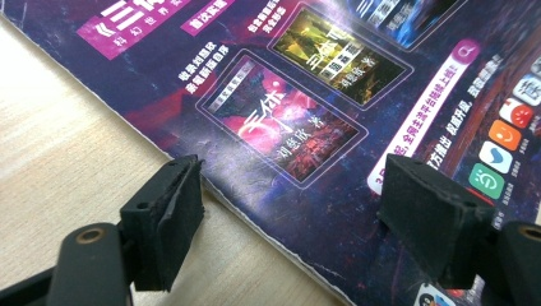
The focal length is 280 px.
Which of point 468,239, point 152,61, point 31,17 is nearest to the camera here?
point 468,239

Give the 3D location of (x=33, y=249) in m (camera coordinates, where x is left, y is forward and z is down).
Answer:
(0.080, 0.093, 0.032)

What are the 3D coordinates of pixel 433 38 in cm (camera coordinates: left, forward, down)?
(-7.9, 13.4, -5.6)

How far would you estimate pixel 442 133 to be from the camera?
4.15 inches

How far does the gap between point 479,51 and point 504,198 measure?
7.6 centimetres

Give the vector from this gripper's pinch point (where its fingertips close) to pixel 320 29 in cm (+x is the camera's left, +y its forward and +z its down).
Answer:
(-1.4, 1.7, -6.6)

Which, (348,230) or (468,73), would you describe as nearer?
(348,230)

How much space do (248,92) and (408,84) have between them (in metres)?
0.069

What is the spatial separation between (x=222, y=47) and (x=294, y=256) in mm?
98

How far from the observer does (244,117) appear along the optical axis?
102 mm

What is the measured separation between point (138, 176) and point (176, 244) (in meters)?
0.050

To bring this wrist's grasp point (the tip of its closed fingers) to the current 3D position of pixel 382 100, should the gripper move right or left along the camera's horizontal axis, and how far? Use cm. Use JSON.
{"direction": "right", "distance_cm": 3.6}

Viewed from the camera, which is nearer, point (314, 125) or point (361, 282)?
point (361, 282)

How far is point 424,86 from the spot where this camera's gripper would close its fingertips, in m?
0.067

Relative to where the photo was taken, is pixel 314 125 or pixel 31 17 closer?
pixel 314 125

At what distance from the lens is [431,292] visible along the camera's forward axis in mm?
82

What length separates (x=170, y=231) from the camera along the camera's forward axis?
0.066 metres

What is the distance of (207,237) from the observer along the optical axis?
0.327 ft

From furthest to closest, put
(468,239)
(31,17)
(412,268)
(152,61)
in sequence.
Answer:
(31,17) → (152,61) → (412,268) → (468,239)

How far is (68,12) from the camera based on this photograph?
13.5 centimetres

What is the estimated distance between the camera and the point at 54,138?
11.1 centimetres

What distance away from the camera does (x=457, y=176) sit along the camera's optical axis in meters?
0.099

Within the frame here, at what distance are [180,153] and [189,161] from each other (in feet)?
0.045

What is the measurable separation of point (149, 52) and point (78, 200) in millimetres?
66

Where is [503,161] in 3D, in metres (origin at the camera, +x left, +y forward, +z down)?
(-0.087, 0.102, 0.003)

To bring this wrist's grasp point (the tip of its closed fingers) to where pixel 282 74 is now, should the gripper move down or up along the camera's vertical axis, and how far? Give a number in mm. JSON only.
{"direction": "up", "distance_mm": 42}

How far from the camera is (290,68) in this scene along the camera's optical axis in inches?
4.92
